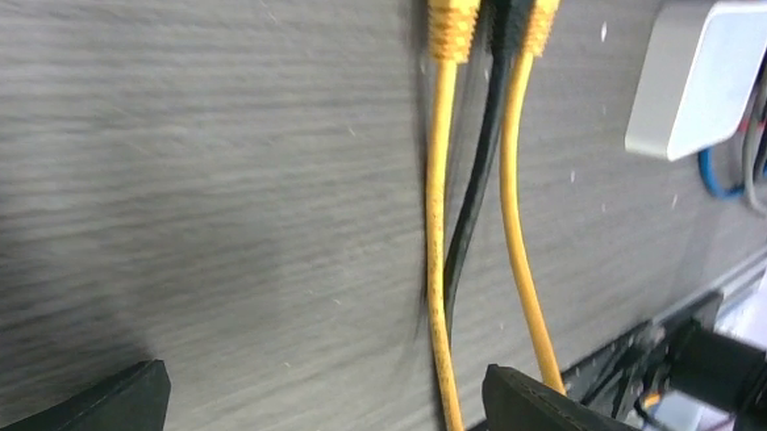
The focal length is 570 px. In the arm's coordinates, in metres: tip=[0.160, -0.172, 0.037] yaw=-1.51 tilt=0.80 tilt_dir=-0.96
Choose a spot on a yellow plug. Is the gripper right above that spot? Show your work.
Yellow plug: pixel (454, 40)
Spot straight below the gripper: (254, 326)
Gap right in the picture ≈ 0.064 m
Gap up in the picture ≈ 0.077 m
Picture right, in the arm's axes = (cos(yaw), sin(yaw)) = (cos(-1.51), sin(-1.51)) = (0.061, -0.998)
Picture up, in the arm's axes = (-sin(yaw), cos(yaw)) = (0.998, 0.061)
Move = gap right * picture right + gap up * picture up = 0.064 * (0.061, -0.998) + 0.077 * (0.998, 0.061) = (0.081, -0.059) m
Target = tip + move = (0.160, -0.172) + (0.081, -0.059) = (0.241, -0.231) m
Distance to move = sqrt(0.081^2 + (-0.059)^2) = 0.100 m
Lined up (within 0.02 m)? 0.100 >= 0.02, so no
